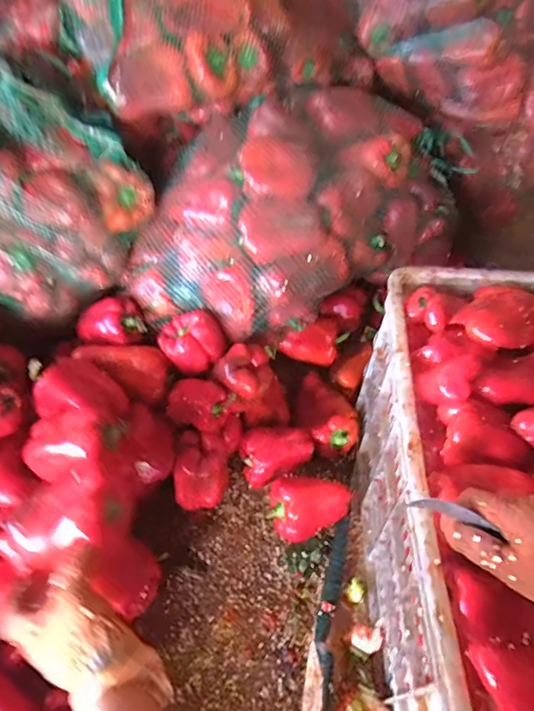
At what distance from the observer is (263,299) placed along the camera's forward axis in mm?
686

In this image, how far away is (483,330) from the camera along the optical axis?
537 mm

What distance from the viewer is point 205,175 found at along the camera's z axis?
67.0 cm

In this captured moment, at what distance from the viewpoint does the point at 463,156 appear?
30.54 inches

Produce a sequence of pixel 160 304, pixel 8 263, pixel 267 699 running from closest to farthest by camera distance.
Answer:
pixel 267 699, pixel 8 263, pixel 160 304

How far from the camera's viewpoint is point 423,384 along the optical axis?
536 millimetres

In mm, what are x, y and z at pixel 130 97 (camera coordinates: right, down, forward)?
(-187, -353, 678)

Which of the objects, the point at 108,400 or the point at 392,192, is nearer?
the point at 108,400

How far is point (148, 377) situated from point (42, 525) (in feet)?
0.778

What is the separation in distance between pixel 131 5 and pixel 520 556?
827mm

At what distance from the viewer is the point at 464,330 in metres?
0.554

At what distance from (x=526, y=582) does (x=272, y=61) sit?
0.693m

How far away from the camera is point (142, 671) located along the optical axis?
363 millimetres

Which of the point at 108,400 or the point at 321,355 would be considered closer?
the point at 108,400

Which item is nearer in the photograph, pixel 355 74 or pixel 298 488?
pixel 298 488

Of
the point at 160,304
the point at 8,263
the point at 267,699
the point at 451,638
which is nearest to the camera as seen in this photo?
the point at 451,638

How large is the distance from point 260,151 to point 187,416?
1.205ft

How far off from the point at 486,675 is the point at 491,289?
1.359 ft

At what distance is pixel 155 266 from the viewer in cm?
71.3

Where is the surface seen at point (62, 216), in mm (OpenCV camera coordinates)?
(-264, -179, 640)

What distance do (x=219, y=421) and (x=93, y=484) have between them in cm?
21.6

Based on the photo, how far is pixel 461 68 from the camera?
0.696 meters

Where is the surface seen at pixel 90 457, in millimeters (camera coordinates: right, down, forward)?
(-190, 110, 535)
